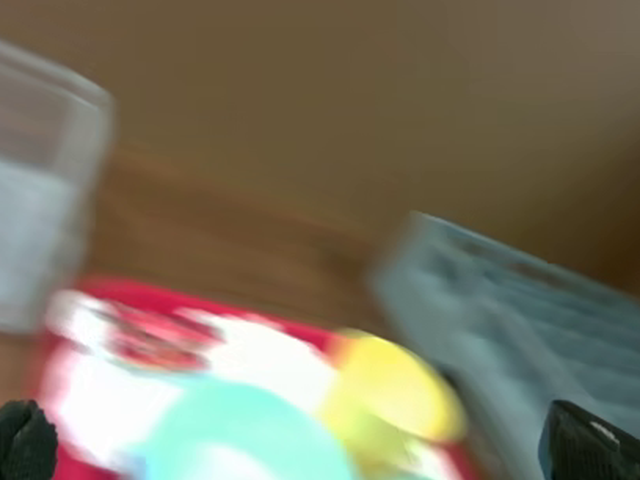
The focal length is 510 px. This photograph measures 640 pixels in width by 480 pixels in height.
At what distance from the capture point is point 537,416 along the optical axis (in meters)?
0.417

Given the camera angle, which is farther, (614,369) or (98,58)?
(614,369)

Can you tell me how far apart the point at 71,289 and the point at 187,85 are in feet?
0.948

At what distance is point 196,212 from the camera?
537 mm

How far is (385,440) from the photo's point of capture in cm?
28.1

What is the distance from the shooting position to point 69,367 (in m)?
0.284

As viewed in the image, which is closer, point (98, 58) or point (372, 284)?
point (98, 58)

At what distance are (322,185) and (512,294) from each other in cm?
29.2

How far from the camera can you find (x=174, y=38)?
20.61 inches

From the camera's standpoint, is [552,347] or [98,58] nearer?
[98,58]

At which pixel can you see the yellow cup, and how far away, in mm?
(392, 392), 344 mm

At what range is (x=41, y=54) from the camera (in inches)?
19.46

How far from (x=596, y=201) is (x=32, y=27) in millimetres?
823

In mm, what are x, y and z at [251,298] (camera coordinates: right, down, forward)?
(-62, 53, 457)

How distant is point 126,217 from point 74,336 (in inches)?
7.26

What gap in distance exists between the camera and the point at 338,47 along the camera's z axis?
579mm

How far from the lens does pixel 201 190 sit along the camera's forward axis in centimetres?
58.3

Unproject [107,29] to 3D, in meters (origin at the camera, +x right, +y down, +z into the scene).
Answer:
(-0.213, -0.212, 0.501)
